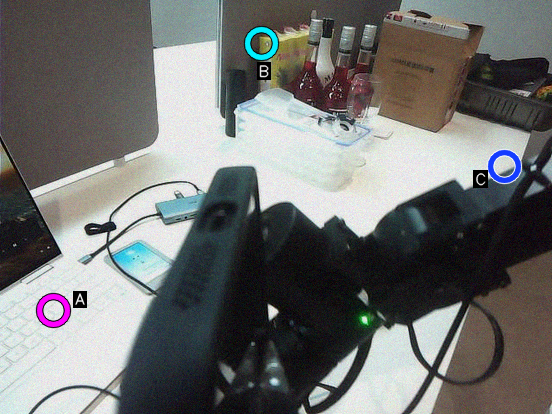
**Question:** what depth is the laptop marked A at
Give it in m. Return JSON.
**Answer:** {"value_m": 0.489}

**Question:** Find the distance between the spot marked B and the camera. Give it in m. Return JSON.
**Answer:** {"value_m": 0.987}

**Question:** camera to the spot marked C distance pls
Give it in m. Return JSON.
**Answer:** {"value_m": 1.049}

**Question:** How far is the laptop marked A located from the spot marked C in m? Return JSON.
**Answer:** {"value_m": 1.068}

